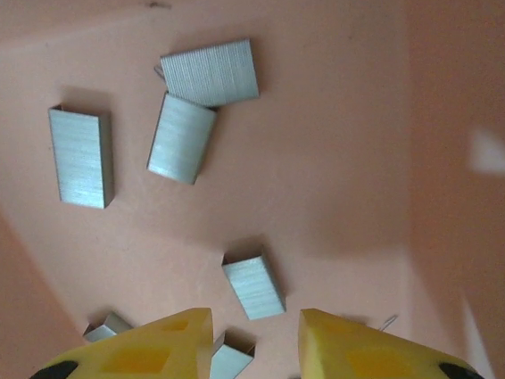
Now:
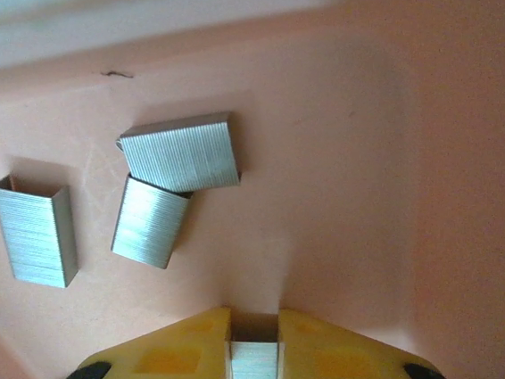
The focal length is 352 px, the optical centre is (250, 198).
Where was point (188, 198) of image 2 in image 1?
[216, 112]
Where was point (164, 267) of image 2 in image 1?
[193, 182]
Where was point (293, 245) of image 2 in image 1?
[304, 163]
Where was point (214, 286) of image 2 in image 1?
[234, 207]
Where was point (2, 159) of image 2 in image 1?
[56, 88]
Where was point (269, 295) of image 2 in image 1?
[283, 214]
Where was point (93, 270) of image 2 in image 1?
[128, 195]
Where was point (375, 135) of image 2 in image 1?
[371, 55]
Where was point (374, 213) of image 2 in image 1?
[372, 129]
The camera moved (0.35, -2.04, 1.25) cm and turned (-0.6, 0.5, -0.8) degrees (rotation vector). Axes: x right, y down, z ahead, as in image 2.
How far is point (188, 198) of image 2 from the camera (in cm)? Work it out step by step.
Match in image 1: (216, 112)
Lens distortion: small
Without the rotation = (216, 112) rotated by (0.6, -0.5, 0.8) degrees = (214, 108)
Disparity in y = 108 - 198 = -90 px
Pixels from centre = 108 - 198 = -90 px
Depth = (focal length × move down - pixels from centre × move ahead) / disparity = (352 × (-2.04) - (-90) × 1.25) / (-90) = (-718.08 - (-112.5)) / (-90) = -605.58 / (-90) = 6.7 cm
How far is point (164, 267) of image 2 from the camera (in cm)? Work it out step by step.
Match in image 1: (193, 182)
Lens distortion: small
Without the rotation = (193, 182) rotated by (0.6, -0.5, 0.8) degrees = (190, 177)
Disparity in y = 177 - 267 = -90 px
Pixels from centre = 177 - 198 = -21 px
Depth = (focal length × move down - pixels from centre × move ahead) / disparity = (352 × (-2.04) - (-21) × 1.25) / (-90) = (-718.08 - (-26.25)) / (-90) = -691.83 / (-90) = 7.7 cm
